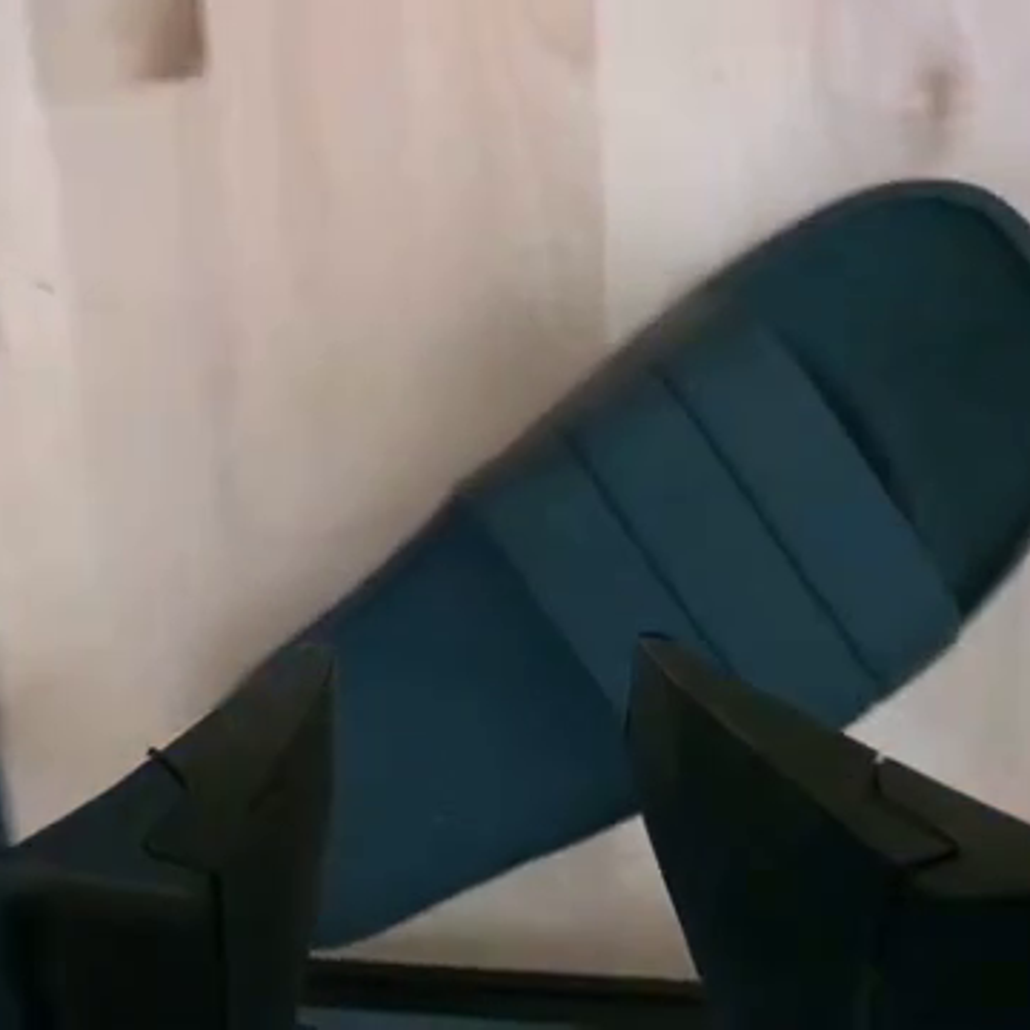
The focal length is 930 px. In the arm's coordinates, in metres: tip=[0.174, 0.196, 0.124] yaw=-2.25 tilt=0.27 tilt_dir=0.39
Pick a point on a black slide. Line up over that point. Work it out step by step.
Black slide: at (771, 502)
Going straight down, the gripper lands at: (538, 526)
Error right in the picture ≈ 0.042 m
Error up in the picture ≈ 0.007 m
Picture right, in the arm's axes = (cos(yaw), sin(yaw)) = (cos(-2.25), sin(-2.25)) = (-0.628, -0.778)
Picture up, in the arm's axes = (-sin(yaw), cos(yaw)) = (0.778, -0.628)
Move = error right * picture right + error up * picture up = 0.042 * (-0.628, -0.778) + 0.007 * (0.778, -0.628) = (-0.021, -0.037) m
Goal = tip + move = (0.174, 0.196) + (-0.021, -0.037) = (0.153, 0.159) m
Distance to move = sqrt((-0.021)^2 + (-0.037)^2) = 0.043 m
Lined up already (within 0.02 m)? 0.043 >= 0.02, so no
